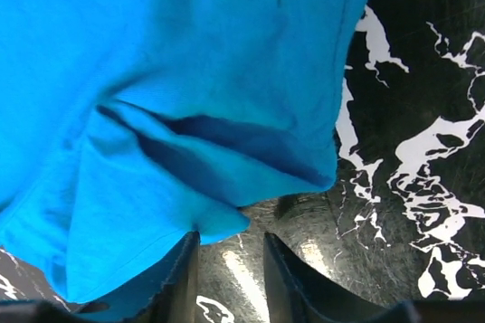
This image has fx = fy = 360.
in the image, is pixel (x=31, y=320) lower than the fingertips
yes
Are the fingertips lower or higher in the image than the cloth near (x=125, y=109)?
lower
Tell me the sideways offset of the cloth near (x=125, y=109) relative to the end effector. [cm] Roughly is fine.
left by 4
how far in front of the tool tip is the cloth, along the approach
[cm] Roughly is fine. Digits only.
2
